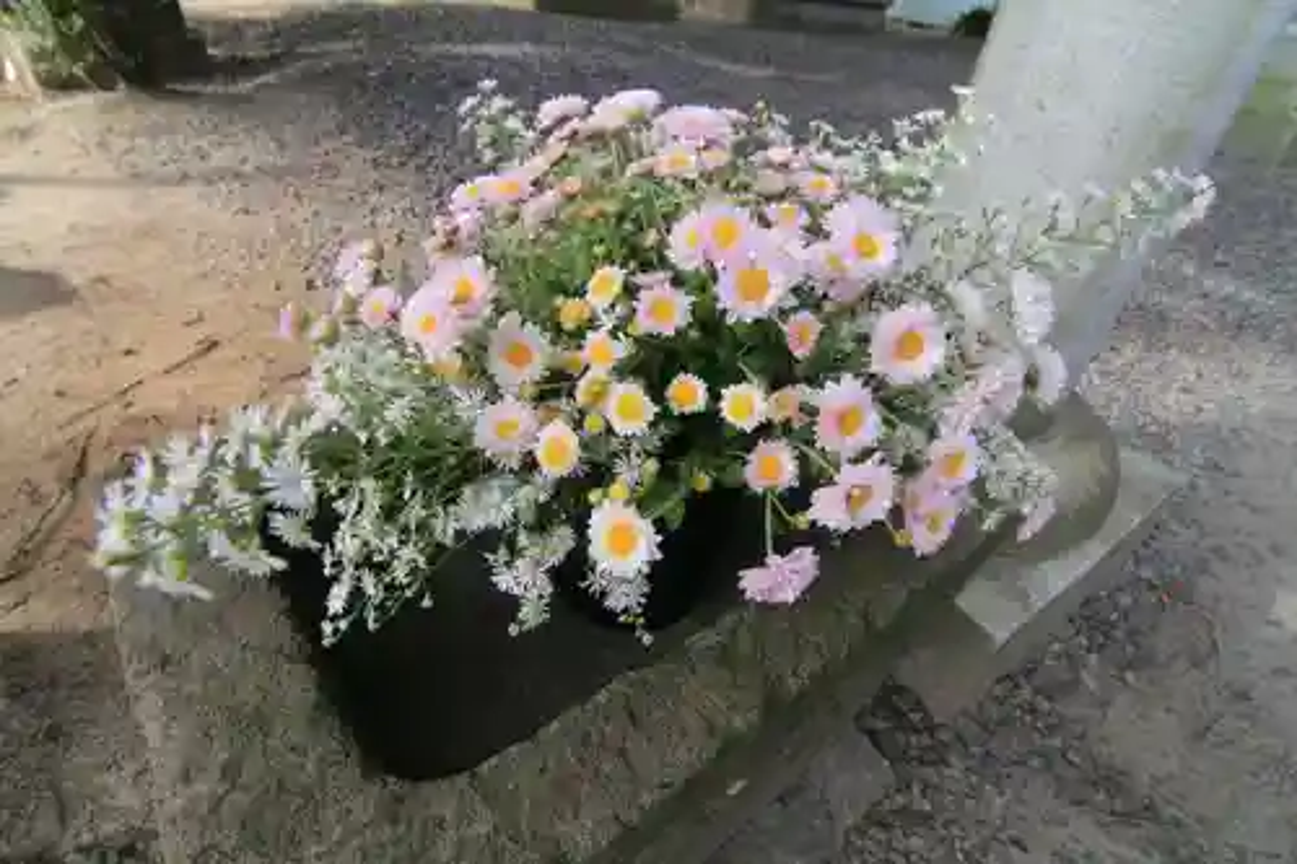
Based on this photo, what's the distance between the black plastic planter located at (491, 670) and the flower arrangement located at (649, 364) in cm? Round it. Reply in plain English.
=> Close to 22 cm.
By what amount is the black plastic planter located at (491, 670) deeper than the flower arrangement located at (649, 364) in cm? Round it. Reply in plain English.
=> My estimate is 11 cm.
Pick the nearer of the spot at pixel (984, 631) and the pink daisy flower located at (854, 496). Reply in plain English.
=> The pink daisy flower located at (854, 496) is nearer the lens.
Depth reading at the spot at pixel (400, 419) in cm? Round it. Reply in plain English.
=> 69 cm from the camera.
Please determine how far apart the pink daisy flower located at (854, 496) and the spot at pixel (857, 432) are. I need it in cm. Round it. Reply in plain English.
=> Somewhere around 3 cm.
